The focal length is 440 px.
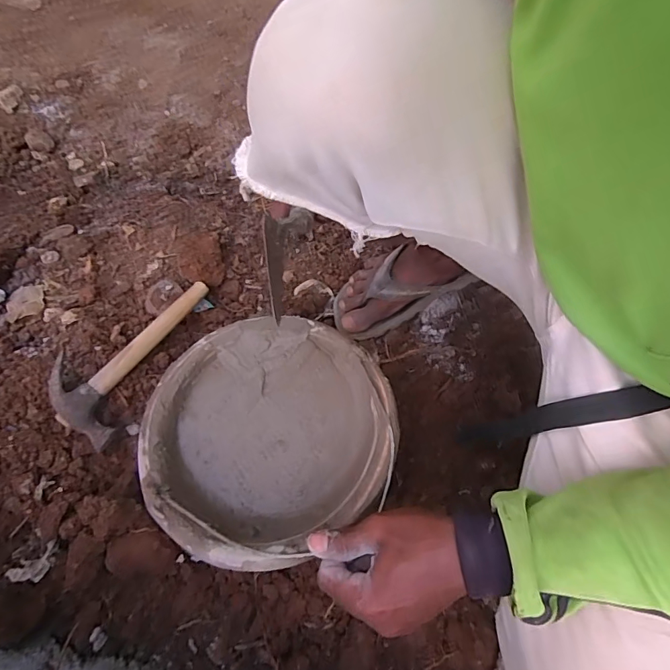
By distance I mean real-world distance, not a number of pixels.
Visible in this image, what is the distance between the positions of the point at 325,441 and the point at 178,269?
37.9cm

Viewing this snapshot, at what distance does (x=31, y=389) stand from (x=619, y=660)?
0.669m

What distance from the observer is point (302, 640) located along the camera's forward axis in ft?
1.805

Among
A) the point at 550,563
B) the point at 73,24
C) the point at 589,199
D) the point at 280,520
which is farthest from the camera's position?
the point at 73,24

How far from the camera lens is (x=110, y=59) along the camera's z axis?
1.060 metres

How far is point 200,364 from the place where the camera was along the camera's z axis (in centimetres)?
49.0

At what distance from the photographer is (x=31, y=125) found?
99.0 centimetres

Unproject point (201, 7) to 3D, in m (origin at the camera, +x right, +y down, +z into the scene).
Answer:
(-0.341, -0.839, 1.122)

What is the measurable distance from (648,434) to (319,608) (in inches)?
15.66

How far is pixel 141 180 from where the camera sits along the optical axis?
34.81 inches

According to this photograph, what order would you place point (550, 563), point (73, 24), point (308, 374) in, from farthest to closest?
point (73, 24) → point (308, 374) → point (550, 563)

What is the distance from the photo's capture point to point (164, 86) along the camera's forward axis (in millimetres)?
1037

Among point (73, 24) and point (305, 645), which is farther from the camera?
point (73, 24)

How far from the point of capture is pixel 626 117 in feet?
0.597

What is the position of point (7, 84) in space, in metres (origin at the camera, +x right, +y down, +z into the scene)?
(-0.775, -0.591, 1.037)

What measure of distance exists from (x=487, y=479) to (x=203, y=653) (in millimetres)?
428

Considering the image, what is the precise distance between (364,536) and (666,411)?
25.6 centimetres

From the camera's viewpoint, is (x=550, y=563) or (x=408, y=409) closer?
(x=550, y=563)

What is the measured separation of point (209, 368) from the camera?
0.495m

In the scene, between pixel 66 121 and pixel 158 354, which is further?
pixel 66 121

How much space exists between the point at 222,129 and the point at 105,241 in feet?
1.352

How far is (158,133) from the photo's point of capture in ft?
3.242

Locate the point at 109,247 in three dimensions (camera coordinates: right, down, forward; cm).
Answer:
(-38.3, -14.8, 74.3)
